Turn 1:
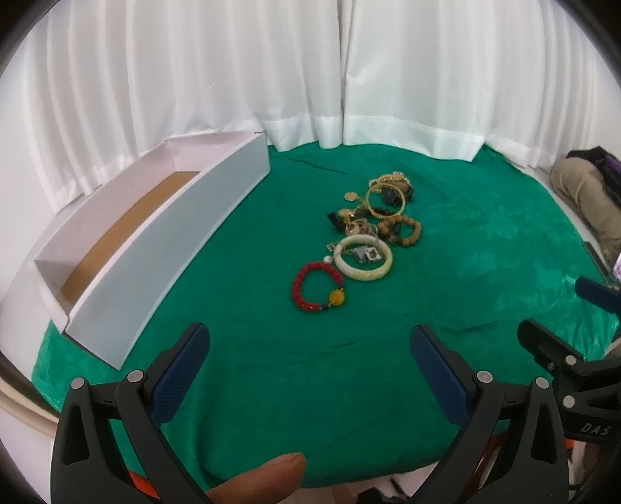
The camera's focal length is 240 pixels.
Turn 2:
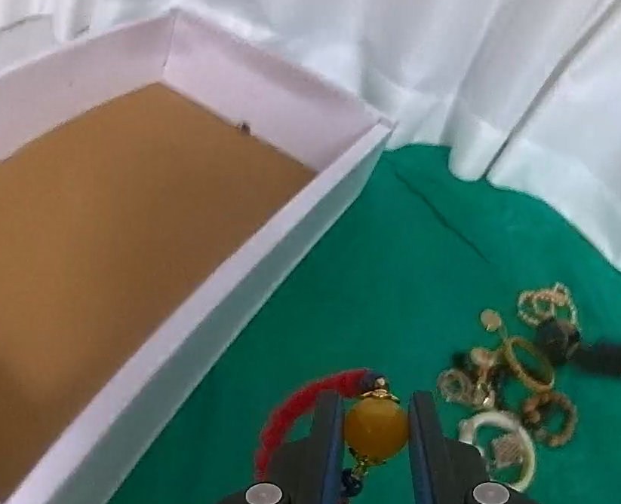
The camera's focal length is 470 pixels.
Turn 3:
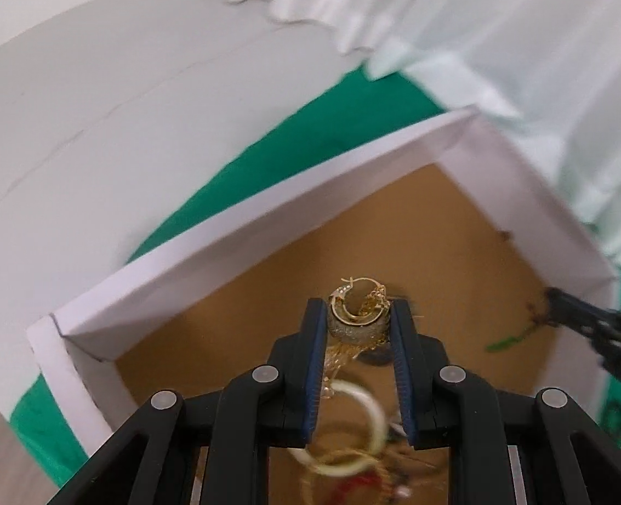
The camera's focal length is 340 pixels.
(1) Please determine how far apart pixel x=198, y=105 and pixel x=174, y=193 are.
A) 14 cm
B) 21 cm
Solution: A)
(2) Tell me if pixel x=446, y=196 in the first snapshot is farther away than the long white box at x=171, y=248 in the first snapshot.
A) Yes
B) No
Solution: A)
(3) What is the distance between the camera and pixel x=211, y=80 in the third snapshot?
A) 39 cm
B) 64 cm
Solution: A)
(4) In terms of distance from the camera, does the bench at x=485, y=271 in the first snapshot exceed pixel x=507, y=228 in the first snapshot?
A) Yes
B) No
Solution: B)
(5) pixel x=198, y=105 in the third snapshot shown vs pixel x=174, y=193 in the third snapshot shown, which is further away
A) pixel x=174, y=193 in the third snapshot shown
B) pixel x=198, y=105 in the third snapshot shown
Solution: B)
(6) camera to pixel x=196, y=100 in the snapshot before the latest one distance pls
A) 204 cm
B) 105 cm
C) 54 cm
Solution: C)
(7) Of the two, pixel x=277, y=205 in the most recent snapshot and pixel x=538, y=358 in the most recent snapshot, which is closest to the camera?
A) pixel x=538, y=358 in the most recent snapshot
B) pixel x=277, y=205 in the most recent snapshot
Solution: B)
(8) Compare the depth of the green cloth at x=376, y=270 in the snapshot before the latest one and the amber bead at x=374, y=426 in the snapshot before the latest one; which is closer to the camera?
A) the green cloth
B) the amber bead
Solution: B)
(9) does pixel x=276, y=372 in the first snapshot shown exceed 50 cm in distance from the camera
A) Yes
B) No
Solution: B)
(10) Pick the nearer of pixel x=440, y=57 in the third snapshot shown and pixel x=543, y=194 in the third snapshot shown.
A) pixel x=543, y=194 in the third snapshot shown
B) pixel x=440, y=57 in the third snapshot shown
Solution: A)
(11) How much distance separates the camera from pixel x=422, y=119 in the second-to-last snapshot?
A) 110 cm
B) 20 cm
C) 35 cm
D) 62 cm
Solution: D)
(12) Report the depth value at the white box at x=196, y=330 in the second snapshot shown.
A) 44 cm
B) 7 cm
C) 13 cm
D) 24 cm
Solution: D)
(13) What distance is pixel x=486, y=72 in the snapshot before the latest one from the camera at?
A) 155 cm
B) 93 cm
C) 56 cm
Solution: C)
